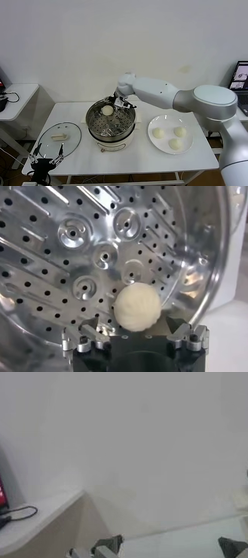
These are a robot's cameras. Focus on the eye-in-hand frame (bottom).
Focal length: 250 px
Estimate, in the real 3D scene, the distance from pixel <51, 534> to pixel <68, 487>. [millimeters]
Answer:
around 188 millimeters
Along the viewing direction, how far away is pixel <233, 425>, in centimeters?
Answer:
around 66.5 centimeters
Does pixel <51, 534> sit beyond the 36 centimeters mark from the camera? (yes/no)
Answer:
yes
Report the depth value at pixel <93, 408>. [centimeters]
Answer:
around 76.2 centimeters
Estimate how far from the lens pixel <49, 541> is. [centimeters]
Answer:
around 89.7 centimeters
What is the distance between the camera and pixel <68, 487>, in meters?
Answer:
around 0.835 meters
